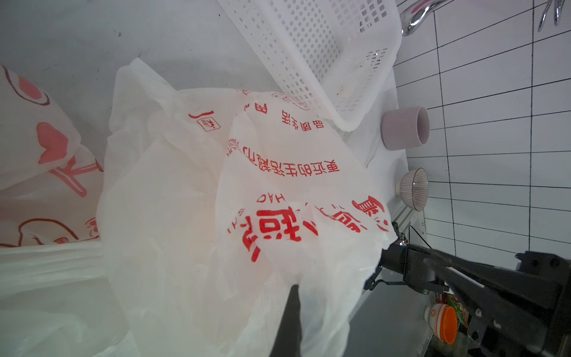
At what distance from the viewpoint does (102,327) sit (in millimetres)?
199

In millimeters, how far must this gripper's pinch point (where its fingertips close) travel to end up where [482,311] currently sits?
183

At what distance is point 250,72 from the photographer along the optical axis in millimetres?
290

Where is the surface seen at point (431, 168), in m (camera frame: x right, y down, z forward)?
(0.432, -0.033, 0.640)

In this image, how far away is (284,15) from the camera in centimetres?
32.2

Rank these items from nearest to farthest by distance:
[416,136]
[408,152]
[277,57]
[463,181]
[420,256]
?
1. [277,57]
2. [420,256]
3. [416,136]
4. [463,181]
5. [408,152]

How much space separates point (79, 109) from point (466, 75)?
721 millimetres

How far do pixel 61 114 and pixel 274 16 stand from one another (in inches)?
8.45

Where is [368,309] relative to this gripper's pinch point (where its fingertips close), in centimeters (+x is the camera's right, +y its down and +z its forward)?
(18.2, 25.2, 40.4)

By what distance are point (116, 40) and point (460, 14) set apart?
661 mm

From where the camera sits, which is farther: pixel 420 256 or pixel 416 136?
pixel 416 136

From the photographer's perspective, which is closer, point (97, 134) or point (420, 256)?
point (97, 134)

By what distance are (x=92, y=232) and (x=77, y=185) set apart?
0.143 feet

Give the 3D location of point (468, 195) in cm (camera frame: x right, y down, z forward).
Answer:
(51.1, 4.5, 59.3)

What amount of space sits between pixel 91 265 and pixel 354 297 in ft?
0.80

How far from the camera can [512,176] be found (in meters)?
0.51

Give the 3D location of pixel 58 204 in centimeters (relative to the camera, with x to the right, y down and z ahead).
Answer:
(-21.2, 2.1, 17.9)

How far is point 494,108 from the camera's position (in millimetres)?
484

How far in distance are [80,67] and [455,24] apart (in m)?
0.69

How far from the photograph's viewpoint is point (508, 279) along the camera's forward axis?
16.7cm

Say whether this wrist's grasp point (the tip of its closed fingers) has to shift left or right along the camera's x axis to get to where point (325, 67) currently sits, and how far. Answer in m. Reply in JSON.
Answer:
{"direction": "right", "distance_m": 0.057}

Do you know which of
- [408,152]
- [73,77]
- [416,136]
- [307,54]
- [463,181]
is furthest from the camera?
[408,152]

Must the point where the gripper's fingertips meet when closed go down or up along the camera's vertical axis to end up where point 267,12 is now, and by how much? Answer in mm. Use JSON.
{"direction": "up", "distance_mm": 206}

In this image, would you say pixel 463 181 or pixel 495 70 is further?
pixel 463 181

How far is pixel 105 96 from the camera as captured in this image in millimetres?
196

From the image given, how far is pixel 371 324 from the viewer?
51.1 cm

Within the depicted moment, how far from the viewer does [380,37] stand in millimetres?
374
